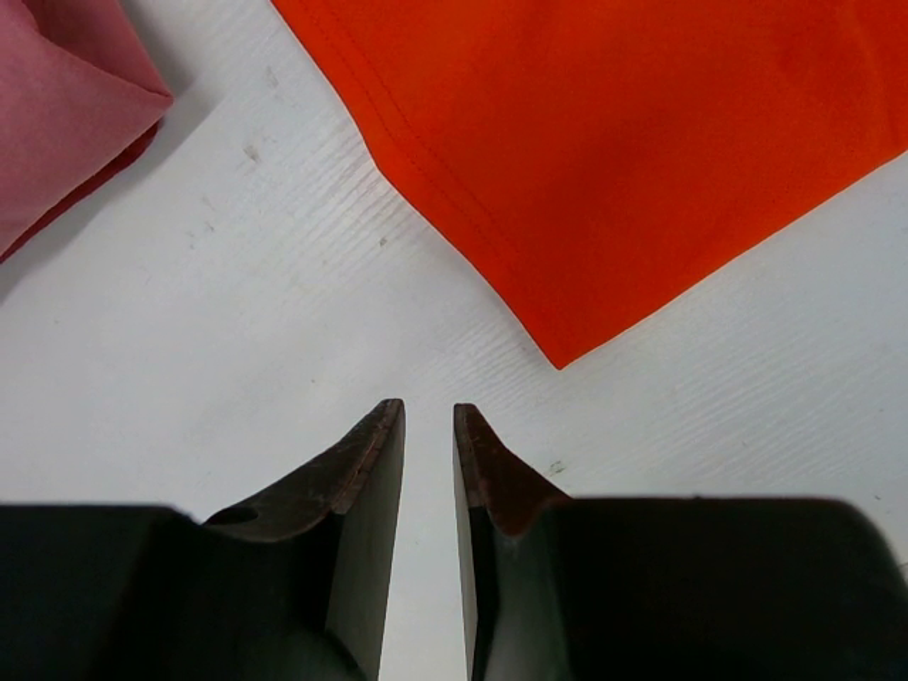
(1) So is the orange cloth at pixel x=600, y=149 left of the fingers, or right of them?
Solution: right
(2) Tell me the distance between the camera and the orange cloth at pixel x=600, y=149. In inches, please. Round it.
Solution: 8 in
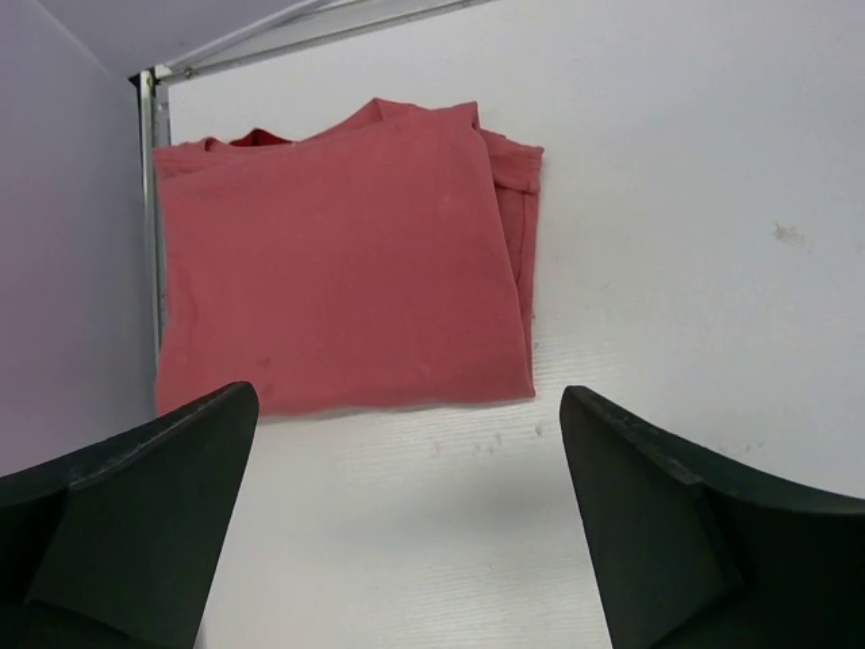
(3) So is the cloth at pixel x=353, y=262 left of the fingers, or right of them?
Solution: left
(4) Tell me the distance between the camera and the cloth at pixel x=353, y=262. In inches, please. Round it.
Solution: 15 in
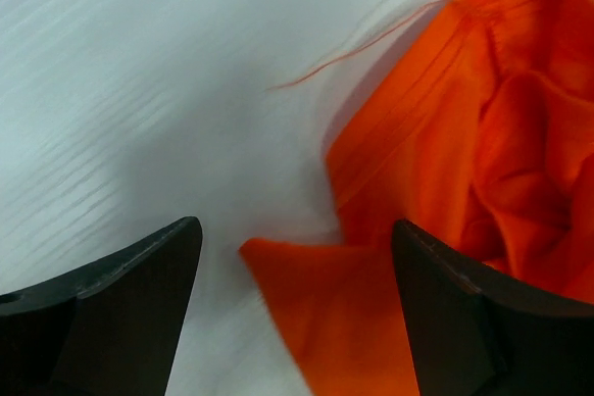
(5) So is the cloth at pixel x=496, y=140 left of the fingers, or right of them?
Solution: right
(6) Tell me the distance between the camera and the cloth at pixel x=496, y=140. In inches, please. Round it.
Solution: 6 in
